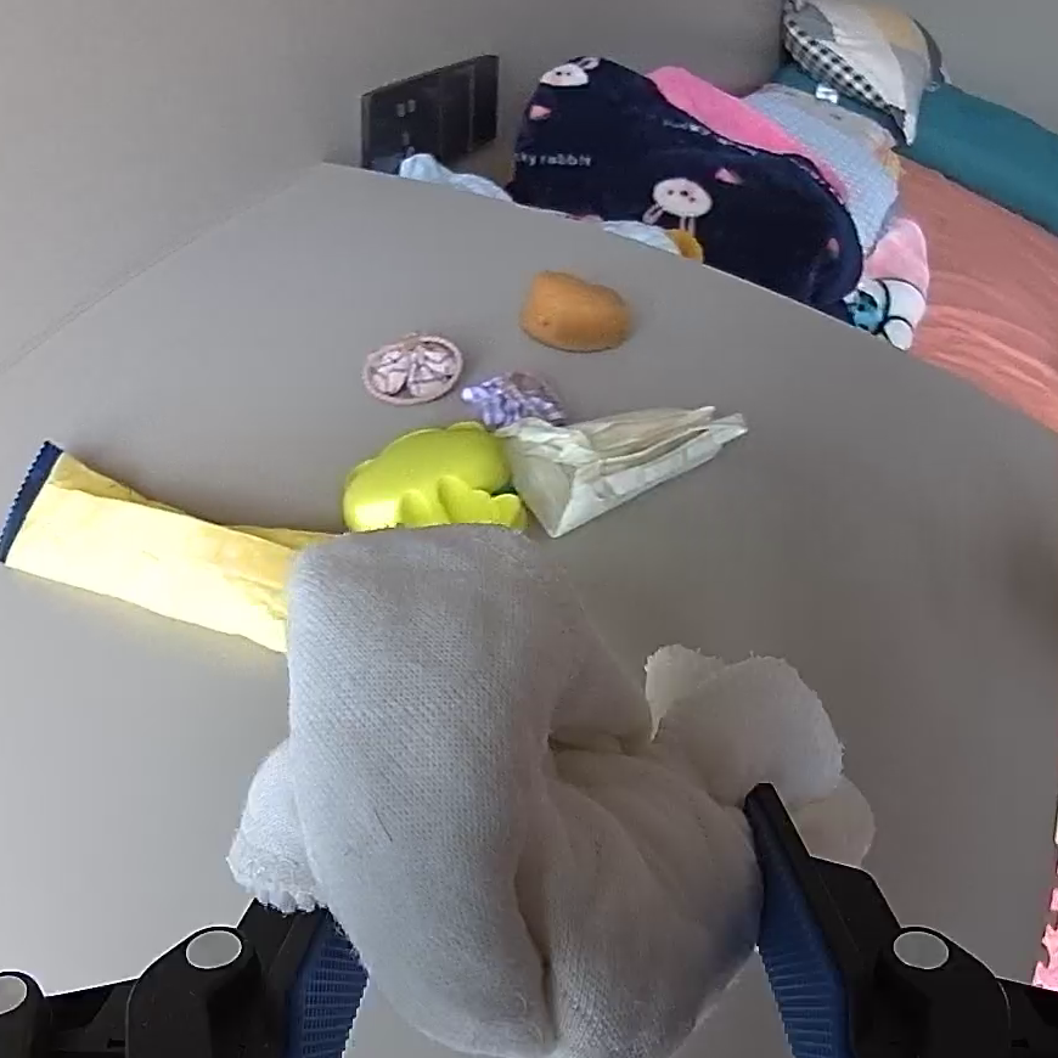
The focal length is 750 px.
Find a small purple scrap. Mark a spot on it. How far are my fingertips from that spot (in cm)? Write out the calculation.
Where the fingertips would meet: at (571, 831), depth ≈ 13.1 cm
Small purple scrap: at (516, 393), depth ≈ 26.7 cm
Ahead = object depth − fingertip depth = 26.7 − 13.1 = 13.6 cm
Right of the fingertips ≈ -2.1 cm
Down from the fingertips ≈ -12.4 cm
Straight-line distance = √(ahead² + right² + down²) = √(13.6² + (-2.1)² + (-12.4)²) = 18.5 cm
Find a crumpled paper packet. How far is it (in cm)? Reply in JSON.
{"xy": [631, 459], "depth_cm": 23.4}
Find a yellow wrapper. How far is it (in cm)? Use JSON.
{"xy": [144, 541], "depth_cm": 20.3}
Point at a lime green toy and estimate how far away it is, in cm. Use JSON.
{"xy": [423, 476], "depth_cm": 21.9}
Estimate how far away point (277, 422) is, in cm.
26.6
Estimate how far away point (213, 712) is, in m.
0.20
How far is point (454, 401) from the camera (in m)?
0.28
